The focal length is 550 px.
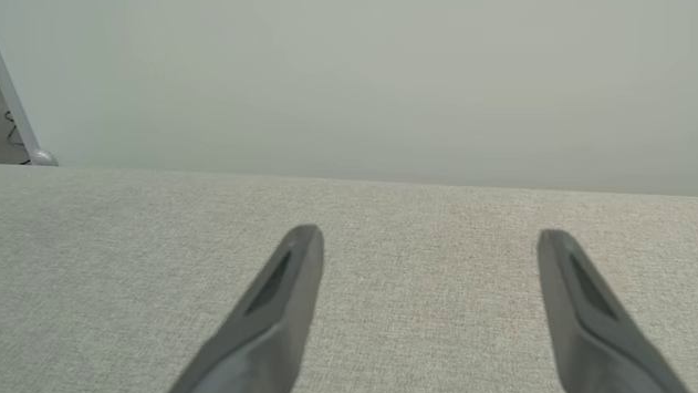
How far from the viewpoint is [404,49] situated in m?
0.619

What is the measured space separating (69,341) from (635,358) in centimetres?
33.5

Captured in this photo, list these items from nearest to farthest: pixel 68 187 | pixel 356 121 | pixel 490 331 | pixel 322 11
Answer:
pixel 490 331 < pixel 68 187 < pixel 322 11 < pixel 356 121

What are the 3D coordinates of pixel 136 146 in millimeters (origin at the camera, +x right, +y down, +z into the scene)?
(-304, -72, 825)

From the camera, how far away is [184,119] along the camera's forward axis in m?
0.771

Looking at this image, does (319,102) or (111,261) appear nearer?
(111,261)

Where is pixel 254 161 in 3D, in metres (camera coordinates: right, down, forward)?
(-0.127, -0.049, 0.769)

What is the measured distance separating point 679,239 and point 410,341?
22.2 cm

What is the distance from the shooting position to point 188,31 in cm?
69.6

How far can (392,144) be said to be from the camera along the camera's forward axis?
690 millimetres

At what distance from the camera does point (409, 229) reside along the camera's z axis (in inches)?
16.06

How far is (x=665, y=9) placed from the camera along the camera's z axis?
511mm

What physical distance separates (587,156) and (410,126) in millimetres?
216

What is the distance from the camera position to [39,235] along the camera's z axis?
436mm

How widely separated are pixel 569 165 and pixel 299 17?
36.4 centimetres

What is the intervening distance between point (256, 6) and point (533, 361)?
522 mm

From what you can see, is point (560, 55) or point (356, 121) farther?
point (356, 121)

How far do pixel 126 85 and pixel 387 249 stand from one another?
541mm

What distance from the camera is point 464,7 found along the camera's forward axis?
0.574 metres

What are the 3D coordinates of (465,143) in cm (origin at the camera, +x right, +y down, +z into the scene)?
(14.4, -6.5, 65.8)

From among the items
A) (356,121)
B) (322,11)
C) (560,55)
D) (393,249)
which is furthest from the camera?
(356,121)

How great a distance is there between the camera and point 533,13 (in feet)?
1.820

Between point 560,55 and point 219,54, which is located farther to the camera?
point 219,54
